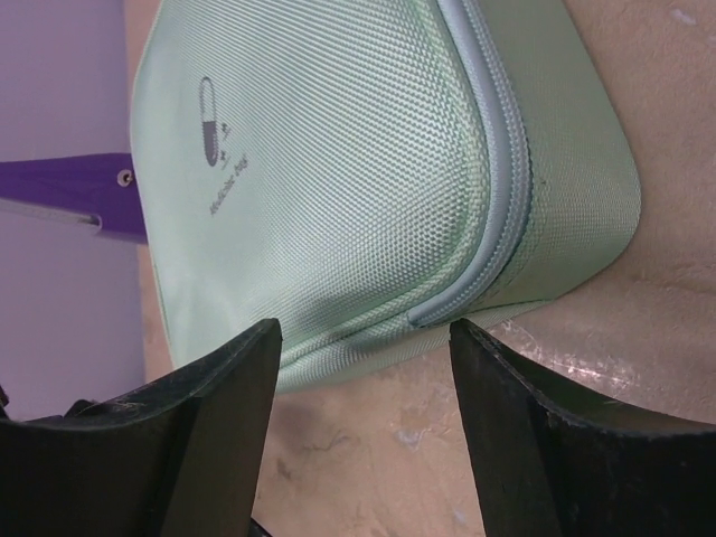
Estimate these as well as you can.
(1) Let me know whether point x=185, y=514 is farther from the camera than 5 in.
A: Yes
B: No
Solution: B
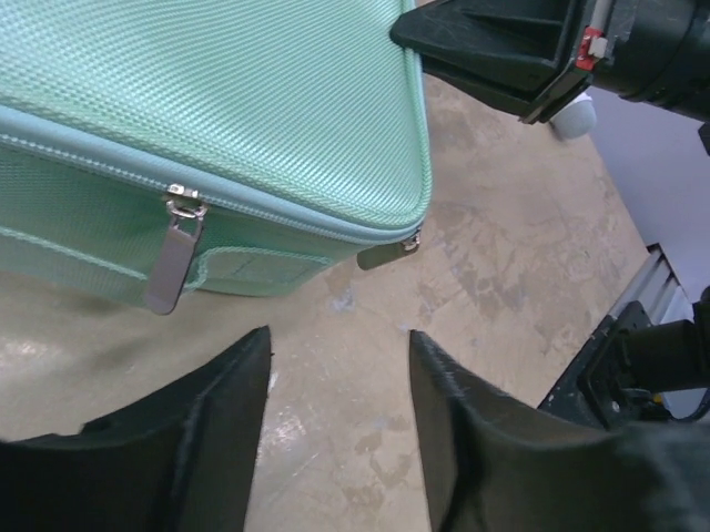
(2) Let me know whether point x=409, y=160 is farther from the camera than 4.6 in.
A: Yes
B: No
Solution: A
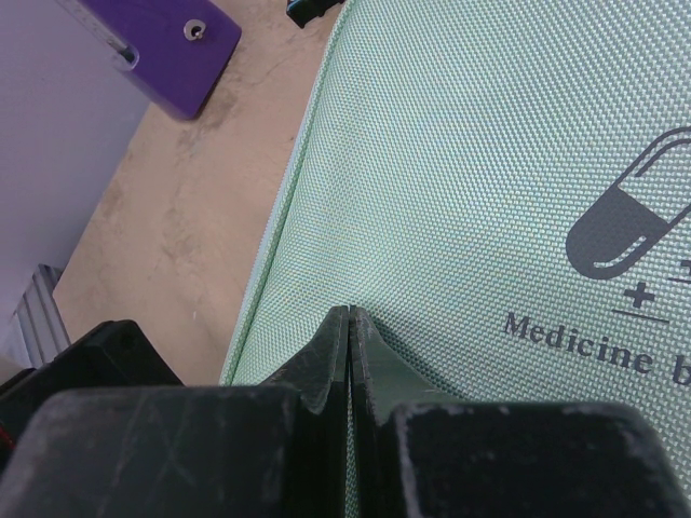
(3) Let me know whether point x=498, y=157 is farther from the camera than 2.4 in.
A: No
B: Yes
Solution: B
